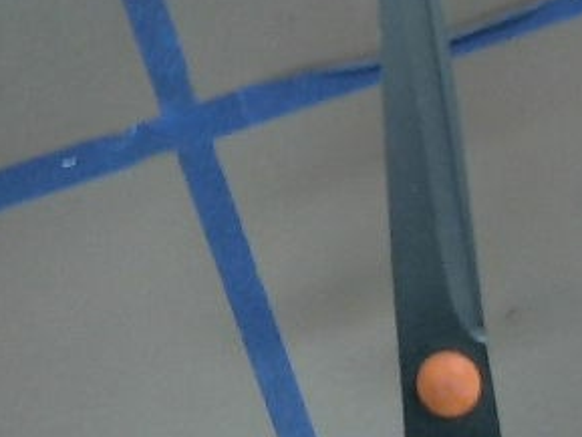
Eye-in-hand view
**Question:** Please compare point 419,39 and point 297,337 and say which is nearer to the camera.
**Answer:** Point 419,39.

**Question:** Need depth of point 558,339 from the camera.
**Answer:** About 9.8 inches.

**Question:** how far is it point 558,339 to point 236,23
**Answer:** About 4.7 inches.

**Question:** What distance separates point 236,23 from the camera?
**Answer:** About 9.3 inches.

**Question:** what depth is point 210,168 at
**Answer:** About 9.6 inches.

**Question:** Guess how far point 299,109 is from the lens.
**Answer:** About 9.5 inches.

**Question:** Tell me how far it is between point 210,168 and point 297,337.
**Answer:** About 2.0 inches.

